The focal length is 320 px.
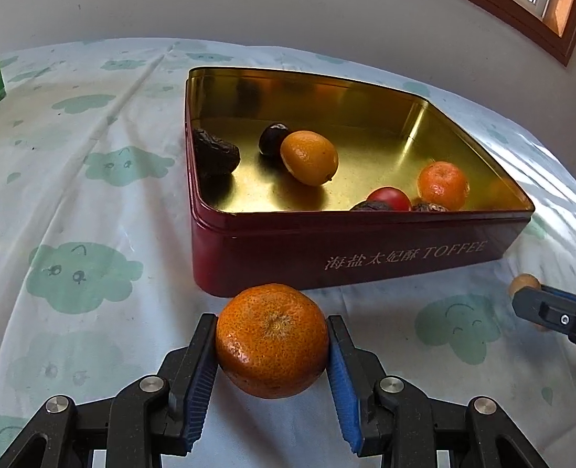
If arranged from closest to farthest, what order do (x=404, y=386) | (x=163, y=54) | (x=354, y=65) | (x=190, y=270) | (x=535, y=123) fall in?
(x=404, y=386) → (x=190, y=270) → (x=163, y=54) → (x=354, y=65) → (x=535, y=123)

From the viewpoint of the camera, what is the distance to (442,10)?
0.51m

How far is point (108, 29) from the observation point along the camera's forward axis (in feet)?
1.63

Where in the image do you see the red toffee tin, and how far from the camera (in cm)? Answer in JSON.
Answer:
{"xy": [353, 251], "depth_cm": 14.6}

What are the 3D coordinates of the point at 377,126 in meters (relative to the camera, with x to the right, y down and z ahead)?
(0.093, -0.110, 0.311)

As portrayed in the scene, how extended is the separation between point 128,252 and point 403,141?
0.28 metres

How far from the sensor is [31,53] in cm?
36.3

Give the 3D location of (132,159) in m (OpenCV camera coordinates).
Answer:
(-0.109, -0.053, 0.205)

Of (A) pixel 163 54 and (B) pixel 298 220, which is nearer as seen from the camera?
(B) pixel 298 220

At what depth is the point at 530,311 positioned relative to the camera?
0.476 ft

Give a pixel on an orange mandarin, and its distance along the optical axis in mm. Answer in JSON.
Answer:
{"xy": [272, 340], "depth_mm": 96}

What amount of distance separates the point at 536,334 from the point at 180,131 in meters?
0.31

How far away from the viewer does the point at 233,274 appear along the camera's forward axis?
5.38 inches

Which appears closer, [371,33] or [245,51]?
[245,51]

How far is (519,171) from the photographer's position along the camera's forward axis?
36.5cm

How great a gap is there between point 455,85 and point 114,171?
2.467ft

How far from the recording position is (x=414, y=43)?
57.3cm

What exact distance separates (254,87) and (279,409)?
0.773 feet

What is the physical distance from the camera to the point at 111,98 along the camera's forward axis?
0.876 ft
